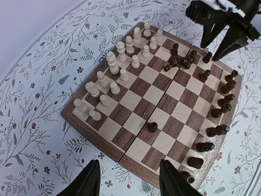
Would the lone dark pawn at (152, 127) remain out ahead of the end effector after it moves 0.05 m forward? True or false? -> True
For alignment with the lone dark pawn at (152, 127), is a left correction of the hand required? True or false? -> False
